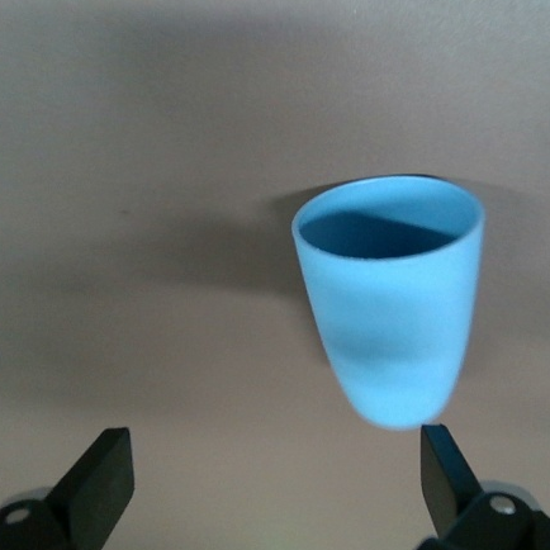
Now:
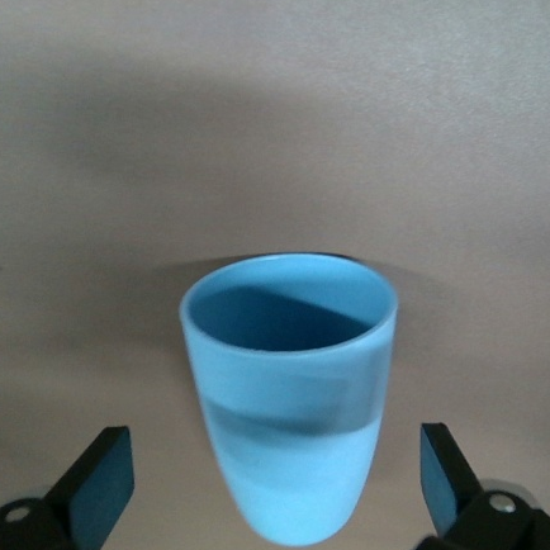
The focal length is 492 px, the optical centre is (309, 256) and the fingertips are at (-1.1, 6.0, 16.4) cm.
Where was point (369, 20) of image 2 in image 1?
out of view
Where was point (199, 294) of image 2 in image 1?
[307, 218]
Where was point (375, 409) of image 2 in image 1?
[469, 311]
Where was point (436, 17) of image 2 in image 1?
out of view
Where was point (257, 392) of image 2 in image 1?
[359, 293]
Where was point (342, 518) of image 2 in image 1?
[440, 404]
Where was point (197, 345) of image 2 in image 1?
[307, 257]
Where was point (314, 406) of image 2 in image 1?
[410, 306]
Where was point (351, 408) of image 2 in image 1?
[444, 310]
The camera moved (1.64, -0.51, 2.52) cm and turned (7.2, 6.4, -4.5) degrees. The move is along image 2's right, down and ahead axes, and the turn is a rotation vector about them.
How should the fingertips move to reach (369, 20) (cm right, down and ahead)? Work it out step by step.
Match in image 1: out of view, so can't triangulate
Depth ~ 18.4 cm
Right of the camera = (x - centre x) * depth / focal length = (369 - 309) * 18.4 / 492 = 2.2 cm
Down from the camera = (y - centre y) * depth / focal length = (20 - 256) * 18.4 / 492 = -8.8 cm
Offset = (right, down, depth) - fingertips = (2.2, -8.8, 18.4) - (-1.1, 6.0, 16.4) = (3.3, -14.8, 2.0) cm
Would closing now pinch that exact spot? no
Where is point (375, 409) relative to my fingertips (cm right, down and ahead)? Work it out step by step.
Match in image 1: (469, 311)
Lens distortion: small
With the camera's turn undone = (469, 311) rotated by (-7.2, -6.4, 4.5) degrees = (406, 383)
Disparity in x = 406 - 375 = 31 px
Pixels from centre = 406 - 309 = 97 px
Depth = (focal length * move right - pixels from centre * move ahead) / disparity = (492 * 1.64 - 97 * 2.52) / 31 = (806.88 - 244.44) / 31 = 562.44 / 31 = 18.1 cm
Right of the camera = (x - centre x) * depth / focal length = (375 - 309) * 18.1 / 492 = 2.4 cm
Down from the camera = (y - centre y) * depth / focal length = (409 - 256) * 18.1 / 492 = 5.6 cm
Offset = (right, down, depth) - fingertips = (2.4, 5.6, 18.1) - (-1.1, 6.0, 16.4) = (3.5, -0.4, 1.7) cm
Would closing now pinch that exact spot? no
